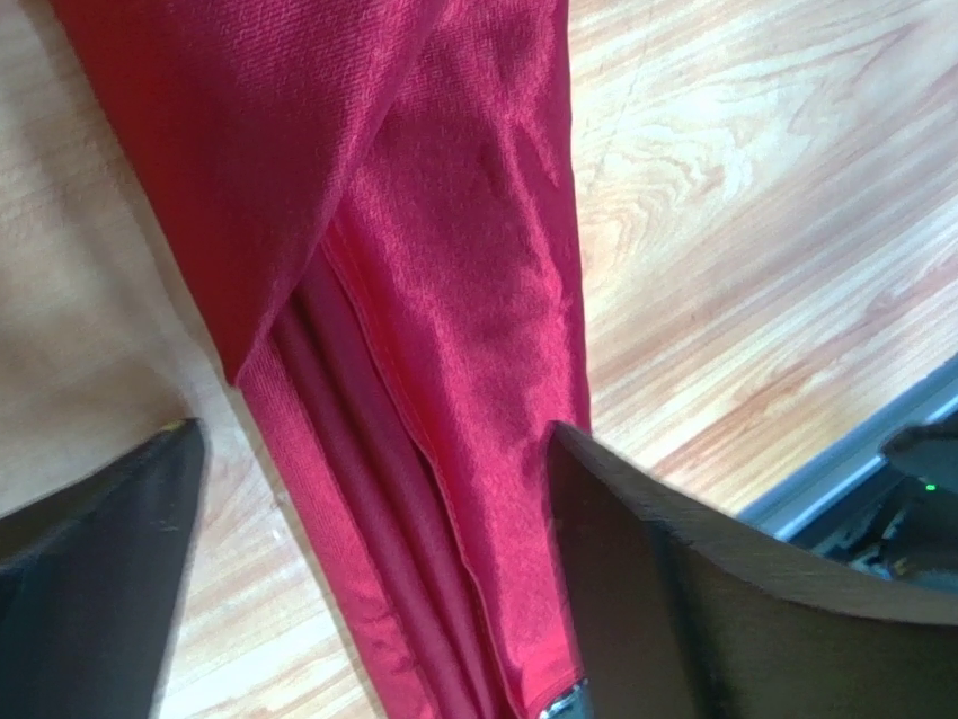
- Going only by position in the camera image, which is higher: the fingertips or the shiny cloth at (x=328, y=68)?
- the shiny cloth at (x=328, y=68)
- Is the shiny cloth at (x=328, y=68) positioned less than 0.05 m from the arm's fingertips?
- no
